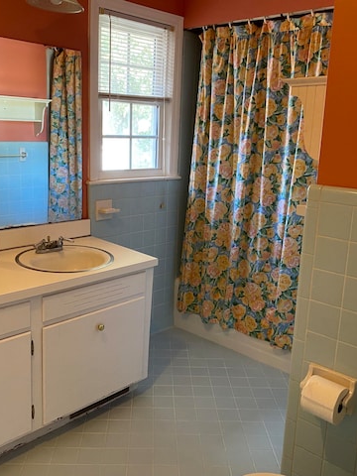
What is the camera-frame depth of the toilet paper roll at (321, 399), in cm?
154.6
